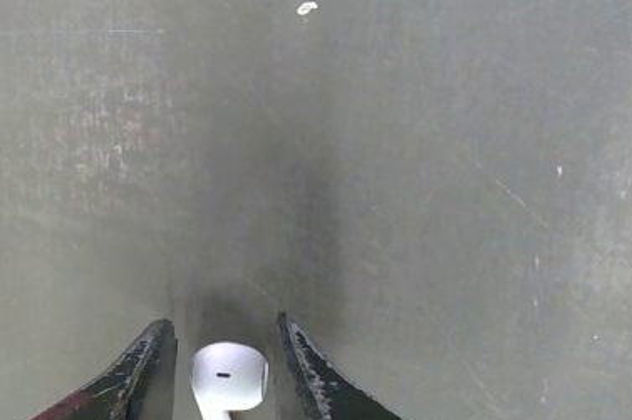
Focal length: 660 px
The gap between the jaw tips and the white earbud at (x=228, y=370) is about 0.8 cm.
